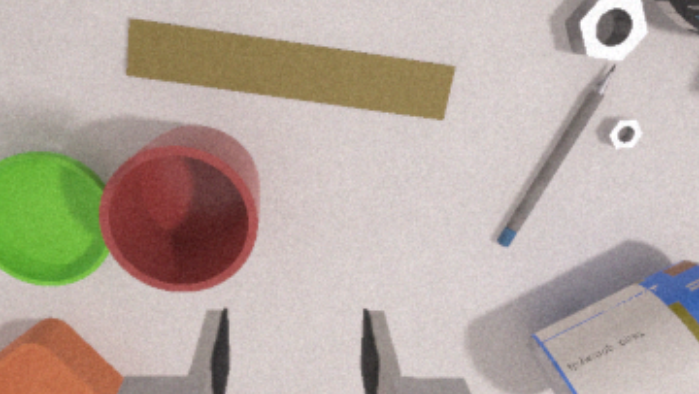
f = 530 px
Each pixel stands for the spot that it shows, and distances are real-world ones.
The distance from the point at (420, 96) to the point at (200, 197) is 14.2cm.
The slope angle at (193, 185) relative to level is 0°.
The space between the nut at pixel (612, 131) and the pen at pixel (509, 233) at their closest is 1.4cm.
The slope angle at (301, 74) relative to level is 0°.
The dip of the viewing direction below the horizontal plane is 69°.
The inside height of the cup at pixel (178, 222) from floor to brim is 5.3cm.
